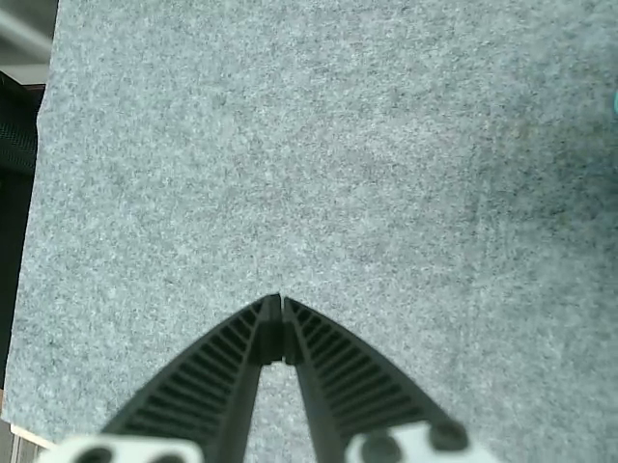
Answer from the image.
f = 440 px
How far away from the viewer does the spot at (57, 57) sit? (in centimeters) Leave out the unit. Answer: 33.4
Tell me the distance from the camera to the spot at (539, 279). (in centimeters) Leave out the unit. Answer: 24.7
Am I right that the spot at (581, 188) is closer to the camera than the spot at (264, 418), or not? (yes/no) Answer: yes
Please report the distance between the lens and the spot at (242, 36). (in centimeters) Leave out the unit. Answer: 28.5
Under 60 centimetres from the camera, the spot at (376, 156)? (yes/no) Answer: yes
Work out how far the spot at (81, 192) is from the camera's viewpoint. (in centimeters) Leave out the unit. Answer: 33.1
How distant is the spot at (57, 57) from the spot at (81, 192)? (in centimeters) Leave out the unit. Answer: 10.5
